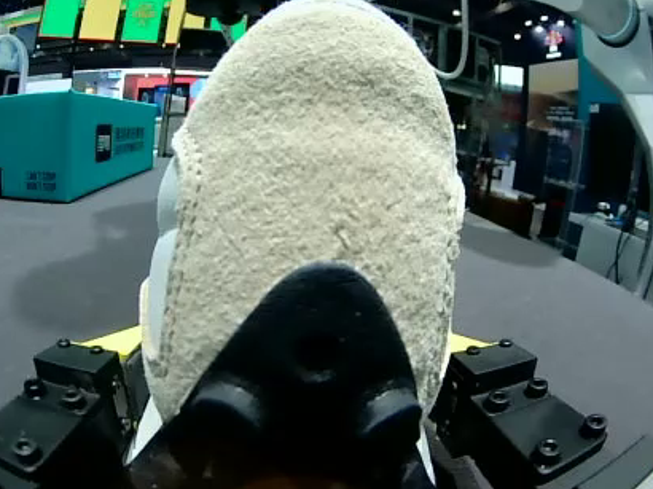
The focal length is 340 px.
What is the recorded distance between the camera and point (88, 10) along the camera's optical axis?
10.824 ft

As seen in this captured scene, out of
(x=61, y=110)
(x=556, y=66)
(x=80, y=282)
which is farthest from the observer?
(x=556, y=66)

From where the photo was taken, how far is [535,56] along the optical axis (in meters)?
3.353

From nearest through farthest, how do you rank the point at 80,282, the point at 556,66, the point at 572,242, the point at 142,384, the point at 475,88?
the point at 142,384
the point at 80,282
the point at 572,242
the point at 475,88
the point at 556,66

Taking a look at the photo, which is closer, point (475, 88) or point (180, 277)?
point (180, 277)

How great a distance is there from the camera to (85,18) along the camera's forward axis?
333.3cm

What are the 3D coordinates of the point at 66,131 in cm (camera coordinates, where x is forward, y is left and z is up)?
(29.5, 30.8, 12.7)

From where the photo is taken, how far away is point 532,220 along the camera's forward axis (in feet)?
10.661

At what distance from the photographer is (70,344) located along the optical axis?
67 millimetres

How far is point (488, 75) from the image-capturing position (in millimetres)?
2312

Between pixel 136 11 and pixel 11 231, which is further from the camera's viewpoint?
pixel 136 11

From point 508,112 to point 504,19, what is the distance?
1.418m

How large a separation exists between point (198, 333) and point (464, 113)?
3.028 m

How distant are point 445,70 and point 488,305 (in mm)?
2560

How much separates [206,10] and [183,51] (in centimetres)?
254.2

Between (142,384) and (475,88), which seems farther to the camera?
(475,88)

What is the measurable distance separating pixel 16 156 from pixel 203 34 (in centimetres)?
232.5

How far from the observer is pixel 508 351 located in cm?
7.7

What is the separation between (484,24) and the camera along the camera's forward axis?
3659mm

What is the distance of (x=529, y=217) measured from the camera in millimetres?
3245

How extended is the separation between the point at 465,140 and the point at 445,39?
883 mm

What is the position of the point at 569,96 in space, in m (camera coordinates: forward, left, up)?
(2.979, -2.976, 1.649)

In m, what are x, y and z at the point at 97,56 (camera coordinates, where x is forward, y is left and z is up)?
(3.643, 3.451, 2.778)
